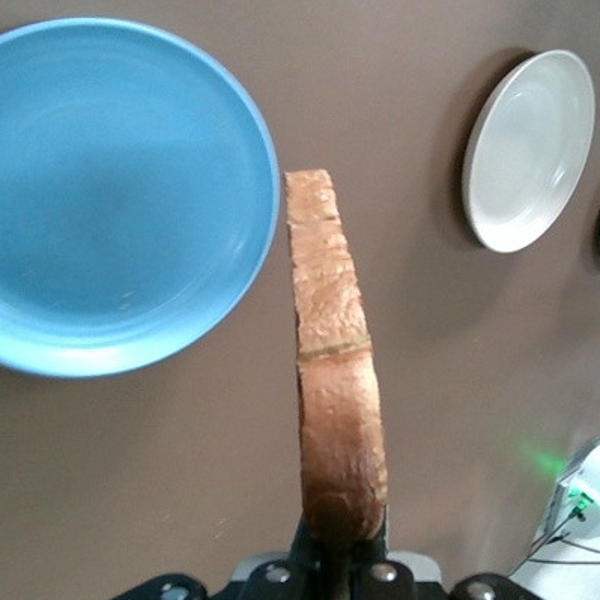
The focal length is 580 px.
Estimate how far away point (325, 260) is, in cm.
16.4
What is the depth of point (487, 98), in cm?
50.0
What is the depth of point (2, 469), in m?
0.358
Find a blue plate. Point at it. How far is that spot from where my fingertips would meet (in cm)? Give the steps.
Where the fingertips would meet: pixel (345, 527), depth ≈ 16.4 cm
Blue plate: pixel (86, 172), depth ≈ 31.6 cm
Ahead = object depth - fingertip depth = 31.6 - 16.4 = 15.2 cm
Right of the fingertips ≈ -15.1 cm
Down from the fingertips ≈ -13.6 cm
Total distance = sqrt(ahead^2 + right^2 + down^2) = sqrt(15.2^2 + (-15.1)^2 + (-13.6)^2) = 25.4 cm
